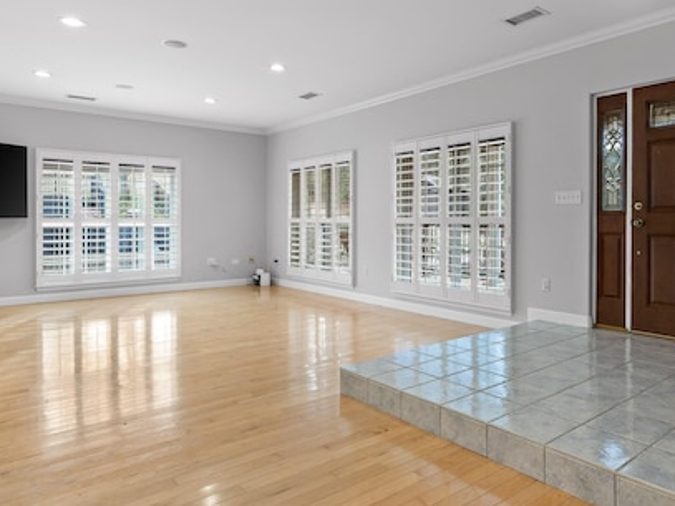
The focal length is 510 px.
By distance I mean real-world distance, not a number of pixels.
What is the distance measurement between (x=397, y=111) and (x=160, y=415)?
4.46 metres

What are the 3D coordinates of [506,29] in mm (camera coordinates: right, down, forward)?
(1432, -1894, 4070)

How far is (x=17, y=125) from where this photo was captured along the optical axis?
7233 millimetres

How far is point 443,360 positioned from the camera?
3549 millimetres

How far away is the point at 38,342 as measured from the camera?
5.10m

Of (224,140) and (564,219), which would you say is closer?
(564,219)

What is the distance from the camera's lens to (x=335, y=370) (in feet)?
12.5

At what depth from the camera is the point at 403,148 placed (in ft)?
20.1

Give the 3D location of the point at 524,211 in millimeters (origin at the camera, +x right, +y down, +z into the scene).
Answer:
(1823, -400, 4759)

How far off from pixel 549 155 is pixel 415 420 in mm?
2921

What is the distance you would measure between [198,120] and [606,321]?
21.7 ft

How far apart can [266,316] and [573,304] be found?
11.1 ft

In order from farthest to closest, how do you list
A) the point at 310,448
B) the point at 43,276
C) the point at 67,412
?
the point at 43,276 → the point at 67,412 → the point at 310,448

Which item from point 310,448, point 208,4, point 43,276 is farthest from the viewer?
point 43,276

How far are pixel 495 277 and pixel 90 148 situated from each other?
5956mm

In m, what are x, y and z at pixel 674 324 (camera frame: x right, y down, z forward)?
(2.66, 0.57, 3.78)

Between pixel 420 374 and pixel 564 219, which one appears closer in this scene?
pixel 420 374

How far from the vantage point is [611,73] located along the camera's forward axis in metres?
3.99

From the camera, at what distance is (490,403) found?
2.66 m

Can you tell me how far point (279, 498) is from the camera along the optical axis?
2134 millimetres

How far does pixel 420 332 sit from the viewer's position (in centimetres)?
494

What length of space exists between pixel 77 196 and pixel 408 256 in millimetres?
4724

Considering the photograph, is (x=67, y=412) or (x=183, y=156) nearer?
(x=67, y=412)
